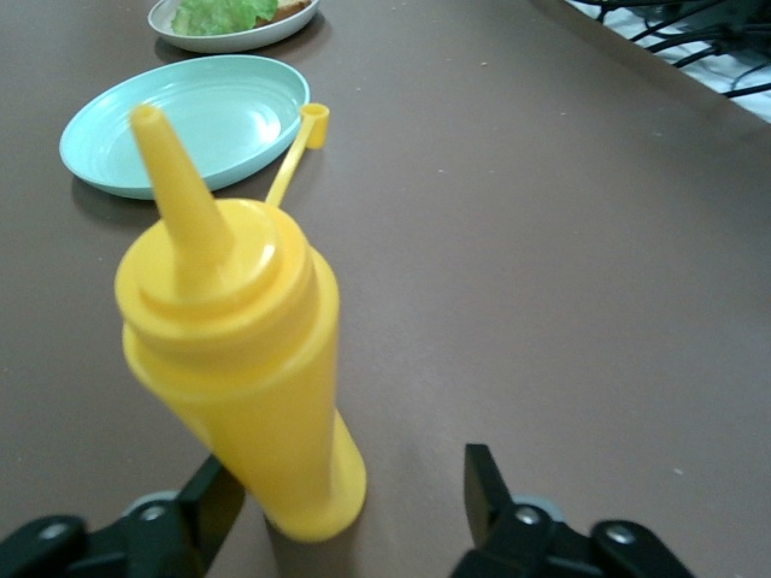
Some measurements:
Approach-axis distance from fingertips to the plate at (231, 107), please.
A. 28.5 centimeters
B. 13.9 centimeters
A
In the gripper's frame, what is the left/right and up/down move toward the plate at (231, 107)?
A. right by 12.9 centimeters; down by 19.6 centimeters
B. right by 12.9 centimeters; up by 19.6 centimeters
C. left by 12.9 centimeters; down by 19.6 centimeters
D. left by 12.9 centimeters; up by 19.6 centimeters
D
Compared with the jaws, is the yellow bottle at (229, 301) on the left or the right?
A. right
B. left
B
